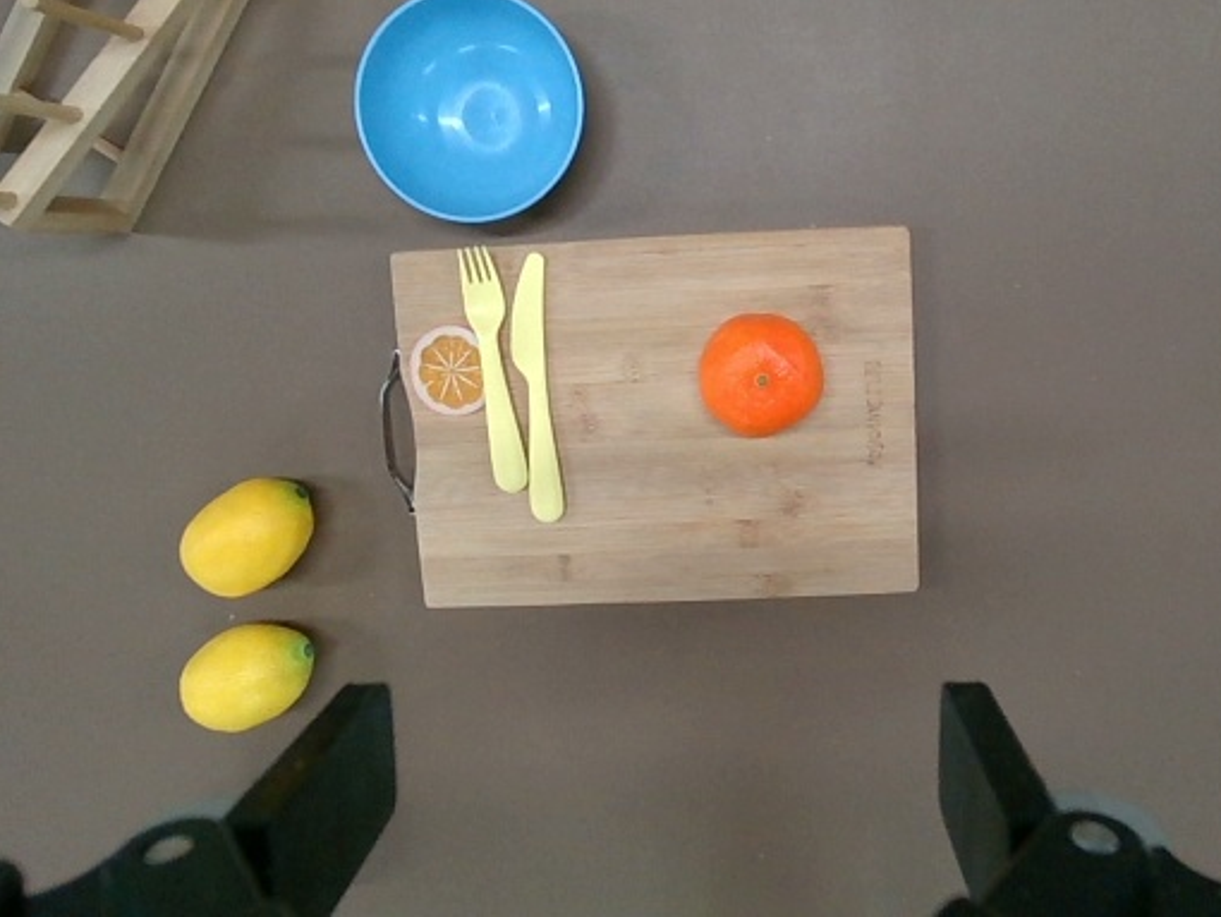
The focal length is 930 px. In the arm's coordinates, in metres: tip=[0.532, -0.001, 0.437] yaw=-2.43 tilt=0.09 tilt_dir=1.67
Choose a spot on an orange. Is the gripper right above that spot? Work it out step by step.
Orange: pixel (757, 377)
Spot straight below the gripper: (743, 357)
Offset right in the image ≈ 0.008 m
Offset up in the image ≈ -0.011 m
Image right, in the arm's axes = (cos(yaw), sin(yaw)) = (cos(-2.43), sin(-2.43)) = (-0.757, -0.653)
Image up, in the arm's axes = (-sin(yaw), cos(yaw)) = (0.653, -0.757)
Move = offset right × image right + offset up × image up = 0.008 × (-0.757, -0.653) + (-0.011) × (0.653, -0.757) = (-0.013, 0.003) m
Goal = tip + move = (0.532, -0.001) + (-0.013, 0.003) = (0.519, 0.002) m
Length of the move = √((-0.013)² + 0.003²) = 0.013 m
Lined up (within 0.02 m)? 0.013 < 0.02, so yes
